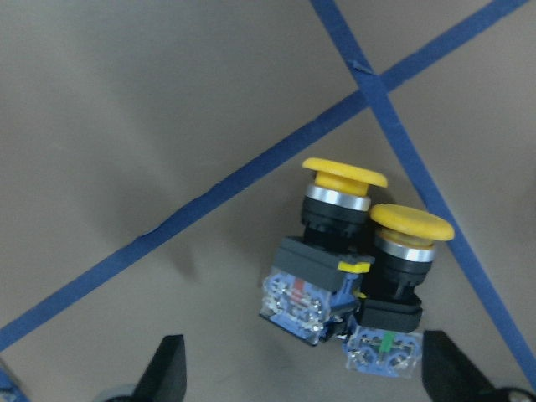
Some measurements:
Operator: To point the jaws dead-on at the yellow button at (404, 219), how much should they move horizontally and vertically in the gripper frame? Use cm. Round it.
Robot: Needs 5 cm to the right and 5 cm up to point at the yellow button at (404, 219).
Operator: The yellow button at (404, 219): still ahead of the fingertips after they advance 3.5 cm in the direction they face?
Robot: no
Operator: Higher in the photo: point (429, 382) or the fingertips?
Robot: The fingertips are higher in the photo.
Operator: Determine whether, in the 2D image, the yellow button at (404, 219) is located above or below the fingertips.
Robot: In the 2D image, the yellow button at (404, 219) is above the fingertips.
